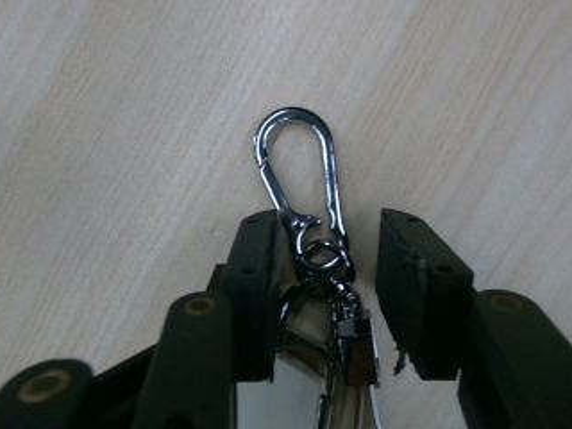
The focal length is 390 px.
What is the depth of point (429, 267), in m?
0.069
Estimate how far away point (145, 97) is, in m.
0.109
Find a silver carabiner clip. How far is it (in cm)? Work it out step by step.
Position in the image: (299, 222)
Edge pixels: (273, 201), (339, 190)
Size in pixels = √((339 − 273)² + (201 − 190)²) = 67 px
True size ≈ 1.8 cm
Distance from the camera = focal length × true size ÷ size in pixels = 390 × 1.8 ÷ 67 = 10.5 cm
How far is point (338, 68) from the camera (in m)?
0.109
